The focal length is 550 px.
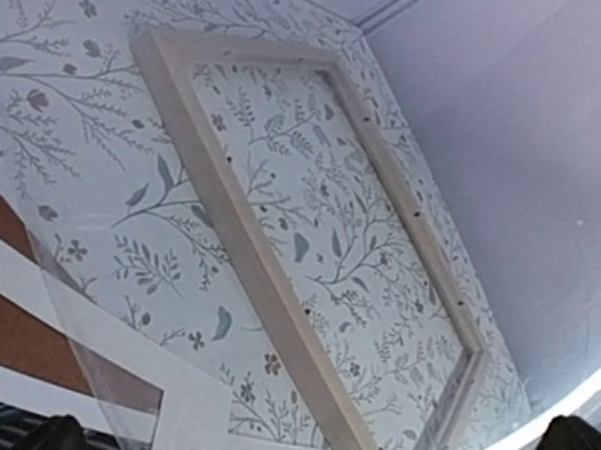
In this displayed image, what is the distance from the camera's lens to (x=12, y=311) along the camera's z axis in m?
0.24

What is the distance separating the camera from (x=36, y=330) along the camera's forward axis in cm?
24.3

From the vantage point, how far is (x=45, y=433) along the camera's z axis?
0.09 m

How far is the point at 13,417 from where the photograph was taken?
0.21 m

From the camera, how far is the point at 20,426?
0.21 m

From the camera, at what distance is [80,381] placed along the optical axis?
0.823ft

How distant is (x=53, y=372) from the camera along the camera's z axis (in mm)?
241

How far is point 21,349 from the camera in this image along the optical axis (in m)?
0.23
